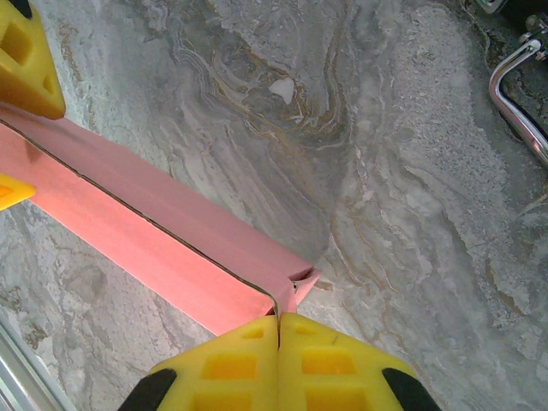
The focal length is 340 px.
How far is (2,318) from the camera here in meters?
0.277

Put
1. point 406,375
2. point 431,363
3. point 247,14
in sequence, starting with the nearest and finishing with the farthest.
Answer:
point 406,375 < point 431,363 < point 247,14

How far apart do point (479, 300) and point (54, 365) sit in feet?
1.044

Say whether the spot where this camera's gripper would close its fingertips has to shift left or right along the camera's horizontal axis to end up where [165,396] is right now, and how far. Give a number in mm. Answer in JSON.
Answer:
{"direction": "left", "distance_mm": 20}

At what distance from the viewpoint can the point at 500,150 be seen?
22.6 cm

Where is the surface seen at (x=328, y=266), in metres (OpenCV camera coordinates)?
(0.037, 0.043, 0.236)

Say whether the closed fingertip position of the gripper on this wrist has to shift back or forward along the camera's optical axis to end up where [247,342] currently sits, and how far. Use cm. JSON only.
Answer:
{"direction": "back", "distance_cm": 1.8}

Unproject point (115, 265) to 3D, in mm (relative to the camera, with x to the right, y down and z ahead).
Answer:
(-128, 48, 265)

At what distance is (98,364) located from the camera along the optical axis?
10.08 inches

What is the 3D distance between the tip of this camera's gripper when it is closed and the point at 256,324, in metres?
0.012

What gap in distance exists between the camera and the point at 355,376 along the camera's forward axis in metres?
0.062

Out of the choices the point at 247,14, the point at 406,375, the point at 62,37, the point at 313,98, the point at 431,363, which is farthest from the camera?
the point at 62,37

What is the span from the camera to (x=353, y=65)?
0.253m

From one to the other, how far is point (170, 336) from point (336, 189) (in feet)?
0.541

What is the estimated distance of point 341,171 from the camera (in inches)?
9.60

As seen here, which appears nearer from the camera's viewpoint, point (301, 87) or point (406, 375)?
point (406, 375)

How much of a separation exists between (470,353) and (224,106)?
0.810 ft

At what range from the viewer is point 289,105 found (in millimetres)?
258

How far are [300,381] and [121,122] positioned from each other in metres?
0.280

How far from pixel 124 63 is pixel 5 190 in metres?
0.215

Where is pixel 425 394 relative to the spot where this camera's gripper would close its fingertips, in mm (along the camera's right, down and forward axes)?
(24, -4, -38)

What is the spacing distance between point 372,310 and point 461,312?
56 millimetres

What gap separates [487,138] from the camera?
0.229 m

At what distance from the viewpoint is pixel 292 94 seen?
259 mm

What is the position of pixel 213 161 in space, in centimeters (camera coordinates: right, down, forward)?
(-4.8, -3.5, 26.3)

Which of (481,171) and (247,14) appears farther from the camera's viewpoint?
(247,14)

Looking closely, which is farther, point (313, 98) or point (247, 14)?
point (247, 14)
